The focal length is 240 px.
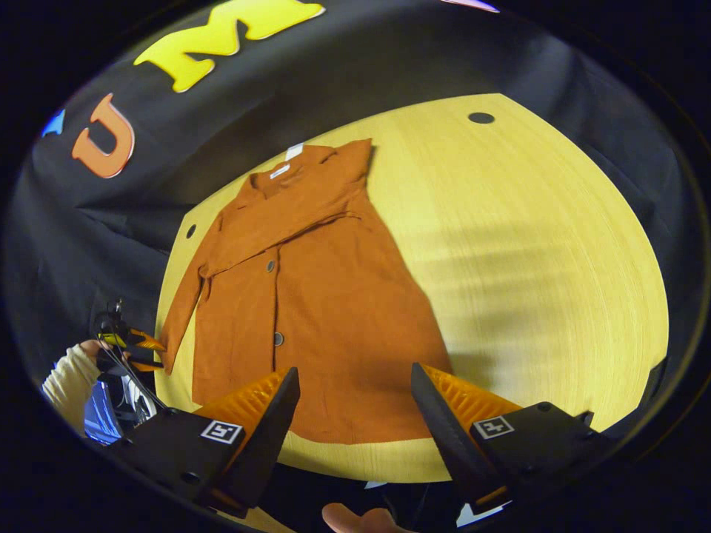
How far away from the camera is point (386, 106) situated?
45.1 cm

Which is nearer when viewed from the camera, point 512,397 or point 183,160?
point 512,397

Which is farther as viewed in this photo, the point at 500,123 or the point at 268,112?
the point at 268,112

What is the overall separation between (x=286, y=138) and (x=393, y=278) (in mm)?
505

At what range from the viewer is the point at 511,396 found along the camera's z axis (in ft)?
0.560

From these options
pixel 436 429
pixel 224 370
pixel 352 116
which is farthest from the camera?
pixel 352 116

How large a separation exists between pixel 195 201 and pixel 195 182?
0.450 feet

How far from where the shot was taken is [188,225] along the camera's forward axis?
679 mm

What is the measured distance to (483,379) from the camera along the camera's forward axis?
194 millimetres

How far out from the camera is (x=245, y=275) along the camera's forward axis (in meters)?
0.389

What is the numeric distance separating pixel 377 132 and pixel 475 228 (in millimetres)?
347

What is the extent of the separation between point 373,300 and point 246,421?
0.220 m

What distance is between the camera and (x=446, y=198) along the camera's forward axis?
0.307 m

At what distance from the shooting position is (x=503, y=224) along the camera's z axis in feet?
0.837

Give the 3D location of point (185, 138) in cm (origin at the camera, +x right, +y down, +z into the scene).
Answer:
(-41.9, -36.5, 39.2)

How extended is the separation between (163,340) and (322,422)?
56.3 centimetres

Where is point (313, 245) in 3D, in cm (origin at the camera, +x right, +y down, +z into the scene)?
(-6.4, -3.7, 35.8)

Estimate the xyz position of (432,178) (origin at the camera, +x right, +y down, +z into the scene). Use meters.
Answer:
(0.120, -0.155, 0.332)

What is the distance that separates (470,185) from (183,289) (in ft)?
2.228

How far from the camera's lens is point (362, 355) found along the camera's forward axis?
255mm

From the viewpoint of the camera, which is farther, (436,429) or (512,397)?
(512,397)

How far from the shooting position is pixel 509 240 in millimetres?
244

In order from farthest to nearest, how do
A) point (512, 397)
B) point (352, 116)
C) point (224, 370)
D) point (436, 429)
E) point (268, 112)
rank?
point (352, 116) → point (268, 112) → point (224, 370) → point (512, 397) → point (436, 429)
